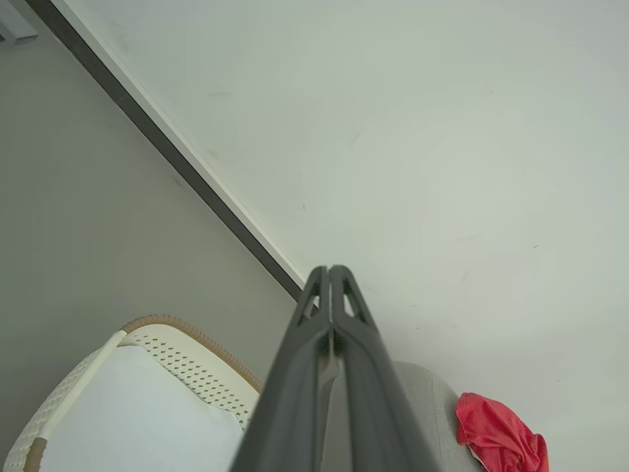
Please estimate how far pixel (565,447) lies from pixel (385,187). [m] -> 1.314m
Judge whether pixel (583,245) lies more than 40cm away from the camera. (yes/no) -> Yes
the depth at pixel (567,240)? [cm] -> 66.3cm
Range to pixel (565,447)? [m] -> 1.124m
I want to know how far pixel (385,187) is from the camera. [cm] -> 67.0cm
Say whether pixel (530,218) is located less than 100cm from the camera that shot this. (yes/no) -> Yes
